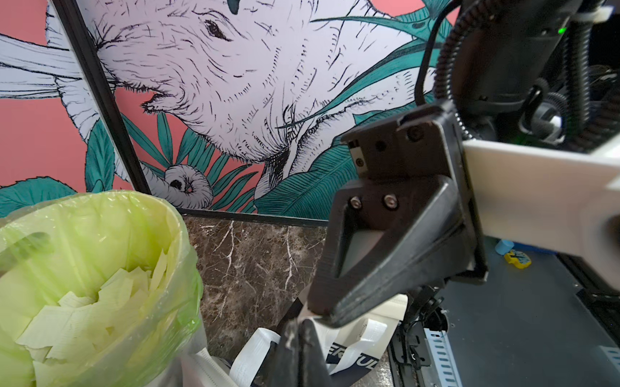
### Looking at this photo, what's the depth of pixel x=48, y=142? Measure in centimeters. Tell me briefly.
The camera sees pixel x=48, y=142 at a depth of 48.9 cm.

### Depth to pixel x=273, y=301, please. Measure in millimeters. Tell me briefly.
From the lens, pixel x=273, y=301 is about 568 mm away.

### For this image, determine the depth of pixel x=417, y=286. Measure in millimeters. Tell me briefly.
Seen from the camera, pixel x=417, y=286 lies at a depth of 113 mm.

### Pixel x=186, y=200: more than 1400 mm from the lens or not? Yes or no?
no

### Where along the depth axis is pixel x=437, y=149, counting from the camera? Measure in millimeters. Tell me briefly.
The z-distance from the camera to pixel x=437, y=149 is 116 mm.

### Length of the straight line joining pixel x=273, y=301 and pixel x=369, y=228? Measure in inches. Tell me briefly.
The 3D distance between pixel x=273, y=301 and pixel x=369, y=228 comes to 19.5 in.

